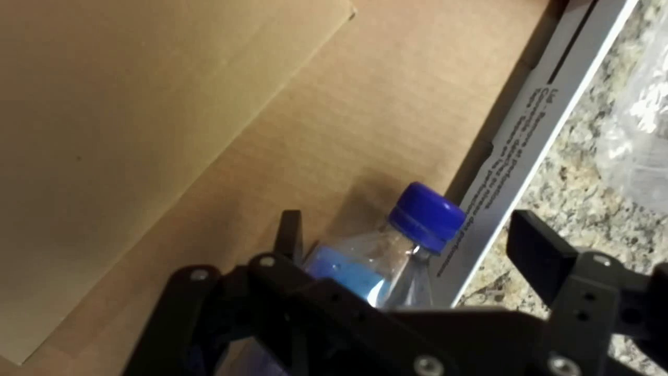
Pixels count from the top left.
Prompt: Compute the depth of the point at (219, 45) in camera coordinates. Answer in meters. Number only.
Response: 0.157

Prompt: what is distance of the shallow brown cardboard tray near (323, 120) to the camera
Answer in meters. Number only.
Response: 0.195

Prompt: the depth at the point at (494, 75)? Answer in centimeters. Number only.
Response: 19.9

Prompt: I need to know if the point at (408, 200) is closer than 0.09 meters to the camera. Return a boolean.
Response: false

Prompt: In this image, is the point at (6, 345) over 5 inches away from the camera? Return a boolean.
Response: true

